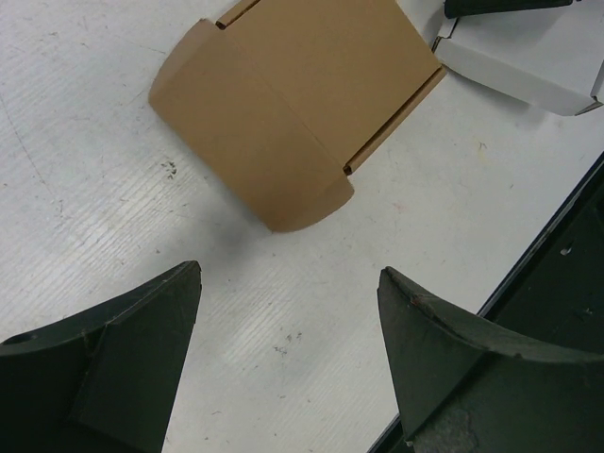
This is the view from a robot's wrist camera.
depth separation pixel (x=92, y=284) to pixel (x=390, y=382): 6.8 cm.
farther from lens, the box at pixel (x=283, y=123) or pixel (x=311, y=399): Pixel (x=311, y=399).
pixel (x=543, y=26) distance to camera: 27.4 cm.
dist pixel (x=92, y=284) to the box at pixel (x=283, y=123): 16.0 cm.
